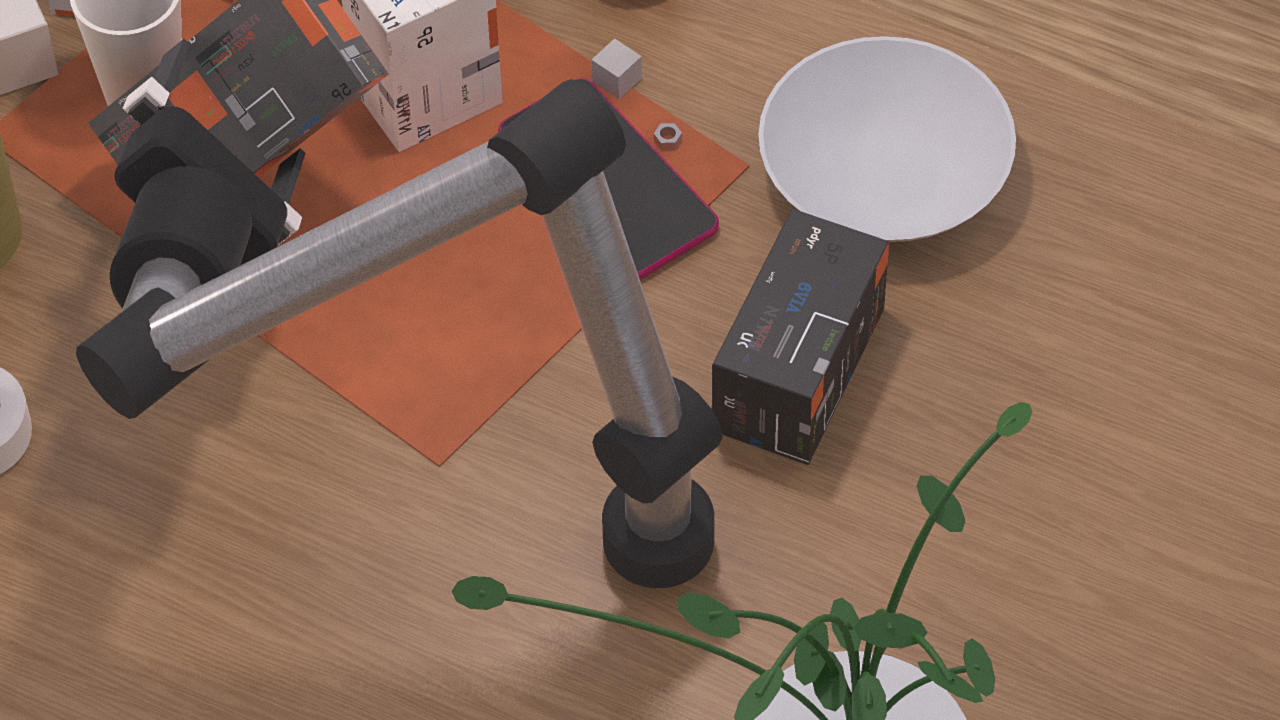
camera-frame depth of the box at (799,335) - 7.6 feet.
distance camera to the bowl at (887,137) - 8.2 feet.
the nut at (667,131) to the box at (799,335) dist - 0.8 feet.
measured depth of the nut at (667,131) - 8.2 feet.
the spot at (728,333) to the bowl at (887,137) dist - 0.8 feet.
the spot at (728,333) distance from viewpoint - 7.6 feet.
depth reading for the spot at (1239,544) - 7.6 feet.
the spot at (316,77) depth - 7.7 feet.
